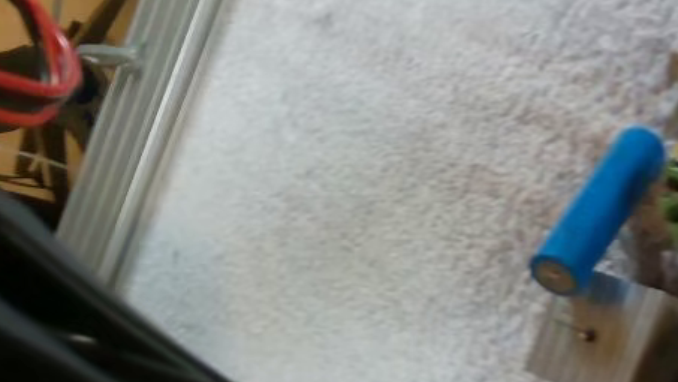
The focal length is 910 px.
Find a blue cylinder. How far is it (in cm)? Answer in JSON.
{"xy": [578, 243], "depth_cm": 27.2}
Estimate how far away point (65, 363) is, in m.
0.106
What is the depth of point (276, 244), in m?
0.458
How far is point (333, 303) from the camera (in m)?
0.422
